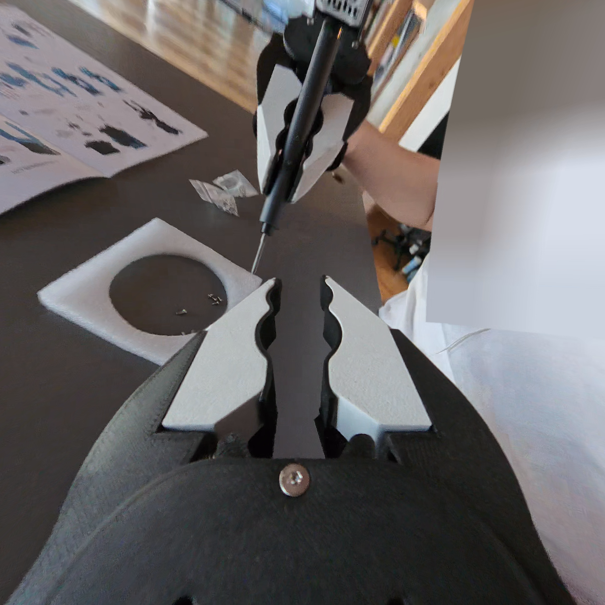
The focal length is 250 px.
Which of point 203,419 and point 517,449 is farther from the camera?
point 517,449

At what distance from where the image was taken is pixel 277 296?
128mm

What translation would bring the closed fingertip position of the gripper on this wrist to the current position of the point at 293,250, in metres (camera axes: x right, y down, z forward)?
(-0.011, -0.056, 0.187)

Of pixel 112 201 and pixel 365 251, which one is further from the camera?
pixel 365 251

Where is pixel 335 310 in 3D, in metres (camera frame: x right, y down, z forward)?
(0.014, 0.003, 0.104)

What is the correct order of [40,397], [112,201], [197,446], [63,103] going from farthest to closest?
1. [63,103]
2. [112,201]
3. [40,397]
4. [197,446]

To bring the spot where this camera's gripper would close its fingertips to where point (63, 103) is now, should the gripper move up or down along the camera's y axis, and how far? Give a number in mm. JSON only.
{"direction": "up", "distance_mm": 213}

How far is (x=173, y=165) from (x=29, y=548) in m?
0.35

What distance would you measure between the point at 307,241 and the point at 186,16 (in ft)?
21.32

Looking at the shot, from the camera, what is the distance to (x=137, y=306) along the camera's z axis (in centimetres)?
20.0

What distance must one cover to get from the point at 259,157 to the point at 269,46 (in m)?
0.09

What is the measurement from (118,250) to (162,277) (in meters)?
0.04

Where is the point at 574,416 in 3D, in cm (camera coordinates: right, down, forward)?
(19.7, 8.3, 18.4)

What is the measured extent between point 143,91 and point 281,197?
39.1 centimetres

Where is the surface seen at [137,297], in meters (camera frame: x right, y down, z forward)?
(-0.132, -0.004, 0.204)

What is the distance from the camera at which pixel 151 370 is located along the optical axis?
179mm

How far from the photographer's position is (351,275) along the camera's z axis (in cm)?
37.2

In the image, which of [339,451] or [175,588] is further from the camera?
[339,451]

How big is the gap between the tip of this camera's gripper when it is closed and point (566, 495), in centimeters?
23.9

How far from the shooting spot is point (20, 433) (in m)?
0.13

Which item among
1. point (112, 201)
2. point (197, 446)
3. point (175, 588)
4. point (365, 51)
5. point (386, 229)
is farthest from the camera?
point (386, 229)

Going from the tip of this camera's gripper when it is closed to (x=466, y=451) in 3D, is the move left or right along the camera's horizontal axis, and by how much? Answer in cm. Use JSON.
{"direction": "right", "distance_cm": 3.8}

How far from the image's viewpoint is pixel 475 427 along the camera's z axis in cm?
6.3

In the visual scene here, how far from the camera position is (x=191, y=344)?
8.9 cm

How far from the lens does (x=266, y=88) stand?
0.19m

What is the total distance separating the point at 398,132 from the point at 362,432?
2.65m

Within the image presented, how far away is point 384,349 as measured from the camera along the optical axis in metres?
0.09
